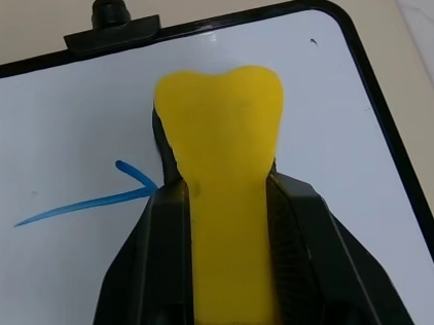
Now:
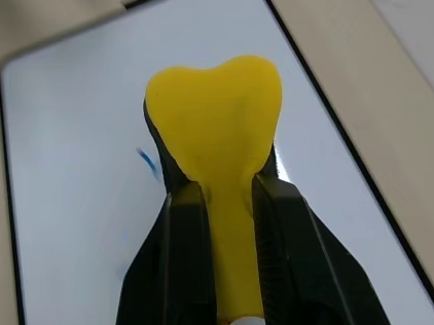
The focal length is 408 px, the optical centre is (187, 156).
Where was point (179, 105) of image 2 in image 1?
moved
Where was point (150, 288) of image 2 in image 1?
on the gripper
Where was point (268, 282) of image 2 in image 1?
on the gripper
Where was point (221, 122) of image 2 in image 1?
moved
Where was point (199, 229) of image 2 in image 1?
on the gripper
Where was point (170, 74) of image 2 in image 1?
moved
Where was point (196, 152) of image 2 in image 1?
moved
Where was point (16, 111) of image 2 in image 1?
out of view
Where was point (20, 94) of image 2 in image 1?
out of view
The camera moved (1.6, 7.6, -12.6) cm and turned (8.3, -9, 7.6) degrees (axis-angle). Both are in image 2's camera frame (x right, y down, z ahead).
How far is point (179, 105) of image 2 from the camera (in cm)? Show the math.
Same point in image 1: it moved, so can't triangulate
Depth ≈ 10.6 cm
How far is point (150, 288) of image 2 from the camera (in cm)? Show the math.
Same point in image 1: it moves with the camera, so can't triangulate
Depth ≈ 6.6 cm
